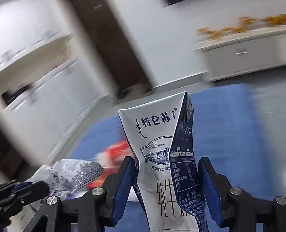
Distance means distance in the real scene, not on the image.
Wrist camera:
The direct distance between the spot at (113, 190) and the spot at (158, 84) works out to one hundred seventy-three centimetres.
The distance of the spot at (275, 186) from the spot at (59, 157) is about two hundred ten centimetres.
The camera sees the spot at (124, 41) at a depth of two hundred seventeen centimetres.
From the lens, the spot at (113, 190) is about seven centimetres away.
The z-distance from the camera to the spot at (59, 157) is one hundred seventy-nine centimetres.
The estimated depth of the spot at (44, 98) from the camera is one hundred seventy-six centimetres.
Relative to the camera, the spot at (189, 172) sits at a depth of nine centimetres.
